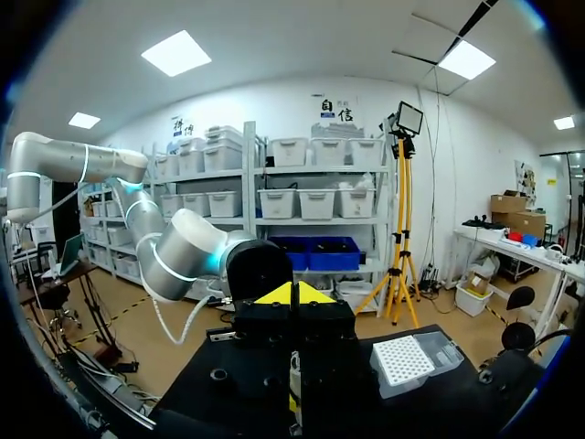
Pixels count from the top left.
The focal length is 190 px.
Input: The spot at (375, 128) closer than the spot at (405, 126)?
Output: no
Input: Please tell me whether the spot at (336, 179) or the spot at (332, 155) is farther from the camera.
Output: the spot at (336, 179)
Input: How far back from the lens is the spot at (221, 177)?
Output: 200 centimeters
